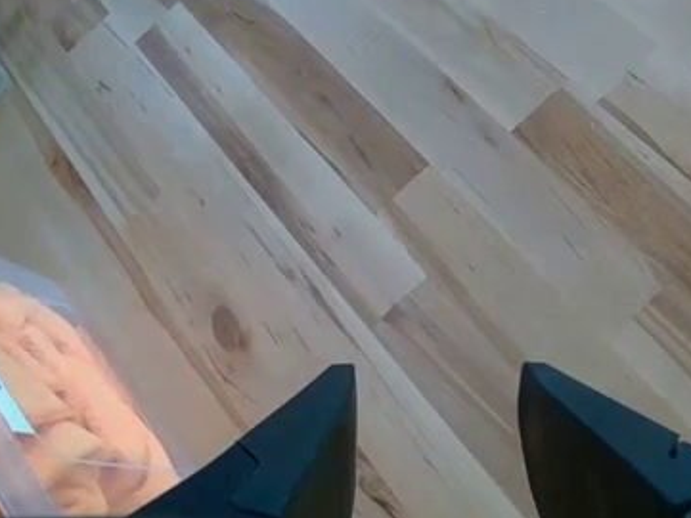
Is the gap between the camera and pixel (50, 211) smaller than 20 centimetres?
no
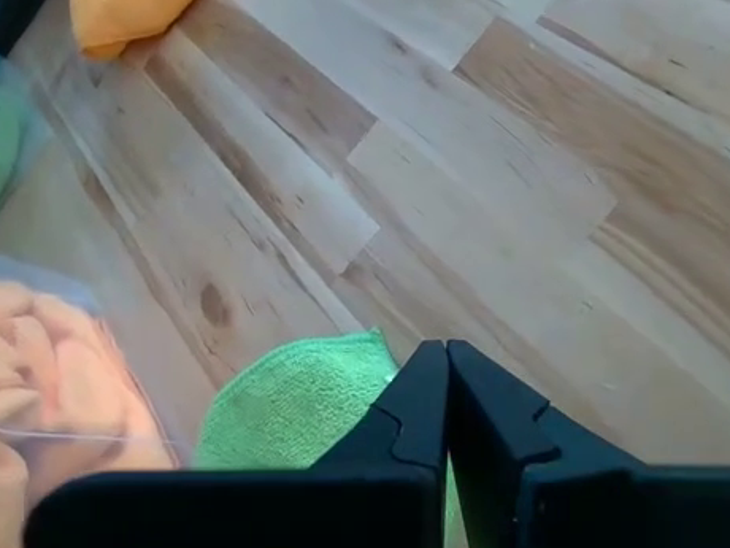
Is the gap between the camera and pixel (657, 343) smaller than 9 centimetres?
no
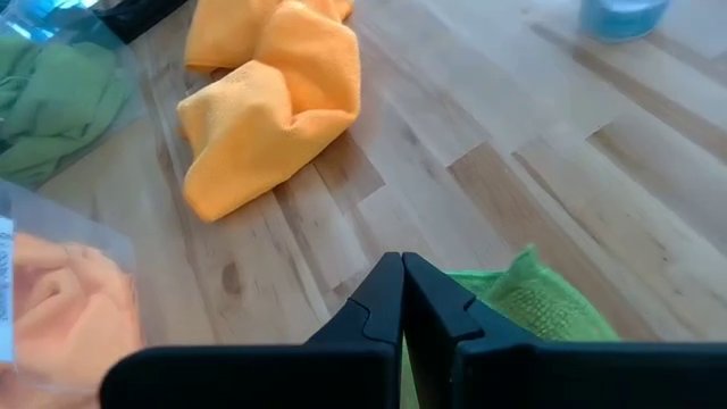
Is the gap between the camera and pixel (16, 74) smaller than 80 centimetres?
yes
